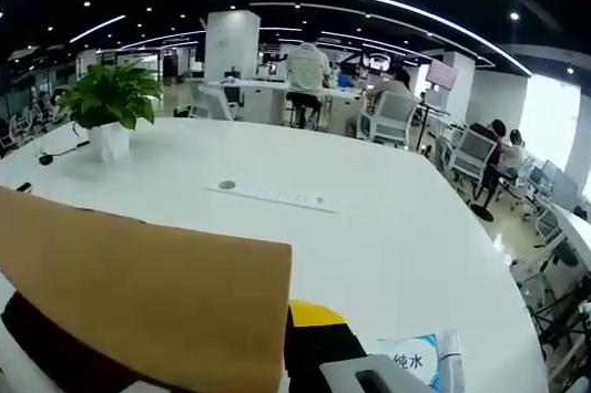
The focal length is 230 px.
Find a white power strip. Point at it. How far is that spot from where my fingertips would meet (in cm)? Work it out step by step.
Where the fingertips would meet: at (290, 291), depth ≈ 12.8 cm
White power strip: at (311, 202), depth ≈ 49.7 cm
Forward = object depth - fingertip depth = 49.7 - 12.8 = 36.9 cm
Right of the fingertips ≈ 7.5 cm
Down from the fingertips ≈ -4.2 cm
Total distance = √(forward² + right² + down²) = √(36.9² + 7.5² + (-4.2)²) = 37.9 cm
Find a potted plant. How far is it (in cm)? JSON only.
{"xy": [105, 102], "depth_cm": 50.2}
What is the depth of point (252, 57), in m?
4.94
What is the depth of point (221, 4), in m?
3.97
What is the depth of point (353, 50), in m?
4.89
